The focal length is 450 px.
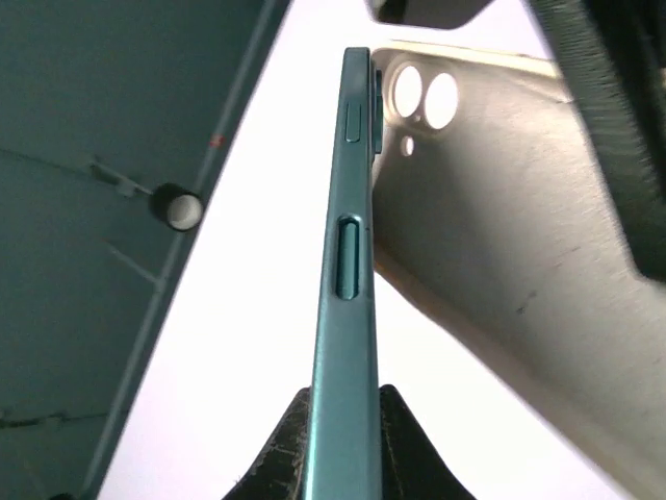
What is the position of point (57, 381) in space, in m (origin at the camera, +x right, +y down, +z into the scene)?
(-1.599, 0.765, 2.611)

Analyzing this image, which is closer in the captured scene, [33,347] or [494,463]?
[494,463]

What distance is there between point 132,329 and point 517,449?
283.6 cm

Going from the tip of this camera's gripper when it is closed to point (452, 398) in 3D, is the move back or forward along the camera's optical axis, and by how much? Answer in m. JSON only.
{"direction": "forward", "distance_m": 0.322}

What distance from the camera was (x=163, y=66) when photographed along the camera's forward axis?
7.774 feet

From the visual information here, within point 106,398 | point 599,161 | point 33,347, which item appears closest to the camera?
point 599,161

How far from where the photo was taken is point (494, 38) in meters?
0.447

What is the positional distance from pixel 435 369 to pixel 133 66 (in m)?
2.390

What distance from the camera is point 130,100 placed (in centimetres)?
233.1

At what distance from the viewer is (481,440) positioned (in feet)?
1.298

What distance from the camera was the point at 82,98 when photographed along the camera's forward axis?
218.8cm

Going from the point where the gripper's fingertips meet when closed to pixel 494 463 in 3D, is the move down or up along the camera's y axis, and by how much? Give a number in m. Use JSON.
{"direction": "down", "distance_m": 0.149}

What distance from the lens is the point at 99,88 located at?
7.259 feet

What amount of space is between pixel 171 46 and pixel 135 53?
19.2 centimetres

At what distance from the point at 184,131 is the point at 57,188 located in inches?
28.64

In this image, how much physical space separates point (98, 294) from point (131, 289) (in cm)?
18.7

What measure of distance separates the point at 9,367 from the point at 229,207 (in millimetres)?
2453

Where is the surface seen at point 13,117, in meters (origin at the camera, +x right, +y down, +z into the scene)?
(-1.449, -0.601, 2.030)

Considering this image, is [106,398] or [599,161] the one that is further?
[106,398]

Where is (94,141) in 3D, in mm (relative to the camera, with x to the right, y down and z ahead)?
(-1220, -556, 2296)

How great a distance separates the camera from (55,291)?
2.427 meters

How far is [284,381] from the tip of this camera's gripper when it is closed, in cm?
45.5

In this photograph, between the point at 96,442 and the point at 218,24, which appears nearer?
the point at 218,24

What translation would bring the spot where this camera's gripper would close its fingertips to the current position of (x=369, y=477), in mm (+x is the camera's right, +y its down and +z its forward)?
(3, -2, -32)

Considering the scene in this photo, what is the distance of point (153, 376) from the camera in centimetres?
68.2

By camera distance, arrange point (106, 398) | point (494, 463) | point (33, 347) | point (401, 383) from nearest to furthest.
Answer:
point (494, 463)
point (401, 383)
point (33, 347)
point (106, 398)

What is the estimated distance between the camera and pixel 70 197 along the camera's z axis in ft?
7.623
